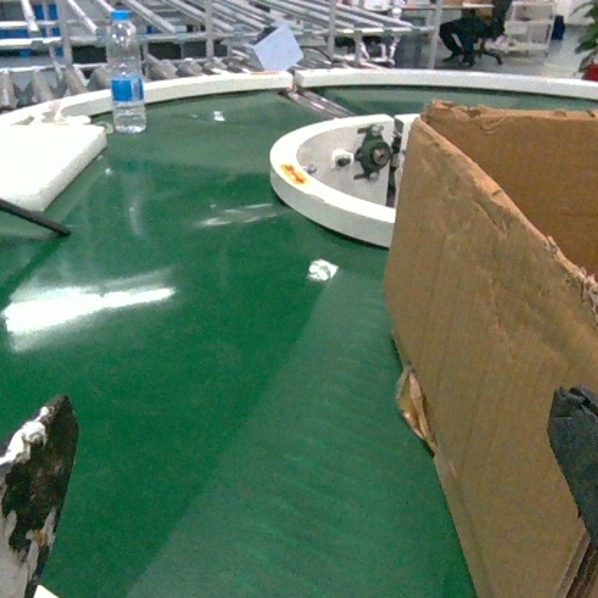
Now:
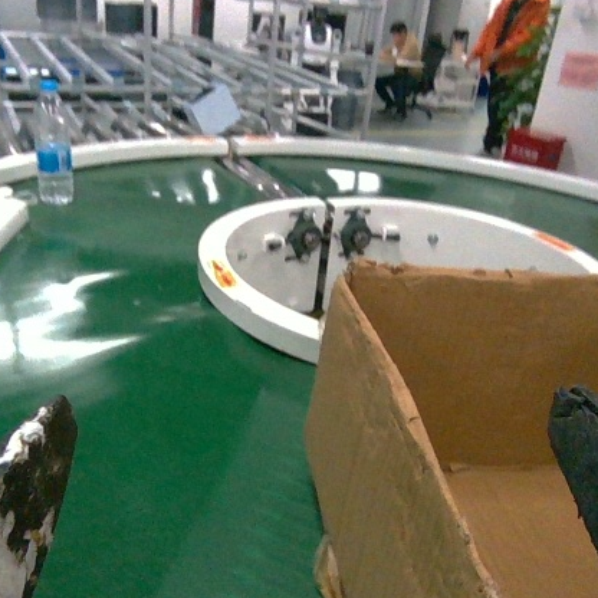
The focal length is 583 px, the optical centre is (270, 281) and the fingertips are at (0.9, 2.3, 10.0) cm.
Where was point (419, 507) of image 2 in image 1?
[504, 262]
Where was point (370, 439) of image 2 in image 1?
[452, 243]
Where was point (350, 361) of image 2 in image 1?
[429, 185]
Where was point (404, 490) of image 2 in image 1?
[488, 260]
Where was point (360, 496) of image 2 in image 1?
[442, 304]
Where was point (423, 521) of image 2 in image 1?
[509, 270]
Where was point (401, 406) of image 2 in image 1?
[484, 188]
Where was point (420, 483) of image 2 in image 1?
[505, 240]
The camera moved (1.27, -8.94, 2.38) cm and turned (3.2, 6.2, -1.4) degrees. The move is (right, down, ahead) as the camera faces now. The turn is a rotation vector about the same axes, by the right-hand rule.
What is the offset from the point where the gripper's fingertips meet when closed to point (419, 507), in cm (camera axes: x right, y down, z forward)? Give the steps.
Same point in image 1: (504, 262)
Lens distortion: small
With the camera's turn undone = (504, 262) rotated by (-3.2, -6.2, 1.4) degrees = (434, 299)
Parallax in y = 299 - 507 = -208 px
Pixels from centre = 299 - 281 = 18 px
Depth = (focal length * move down - pixels from centre * move ahead) / parallax = (583 * (-8.94) - 18 * 2.38) / (-208) = (-5212.02 - 42.84) / (-208) = -5254.86 / (-208) = 25.3 cm
Right of the camera = (x - centre x) * depth / focal length = (419 - 270) * 25.3 / 583 = 6.5 cm
Down from the camera = (y - centre y) * depth / focal length = (507 - 281) * 25.3 / 583 = 9.8 cm
From the fingertips = (right, down, depth) - fingertips = (6.5, 9.8, 25.3) - (0.9, 2.3, 10.0) = (5.6, 7.5, 15.3) cm
Would the fingertips close on that exact spot? no
